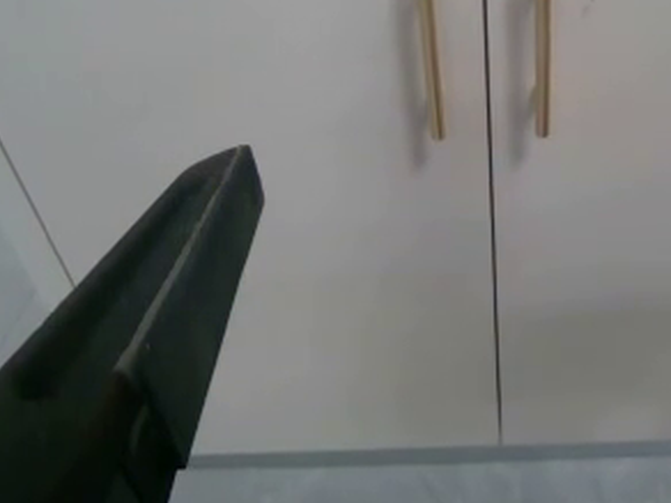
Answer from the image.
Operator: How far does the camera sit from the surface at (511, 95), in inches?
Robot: 22
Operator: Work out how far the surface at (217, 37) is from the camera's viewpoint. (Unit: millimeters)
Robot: 576
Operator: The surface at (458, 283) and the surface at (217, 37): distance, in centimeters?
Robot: 32
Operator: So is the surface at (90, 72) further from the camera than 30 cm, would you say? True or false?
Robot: true
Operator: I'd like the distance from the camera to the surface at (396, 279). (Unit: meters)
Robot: 0.72
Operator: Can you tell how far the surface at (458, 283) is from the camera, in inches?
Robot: 28
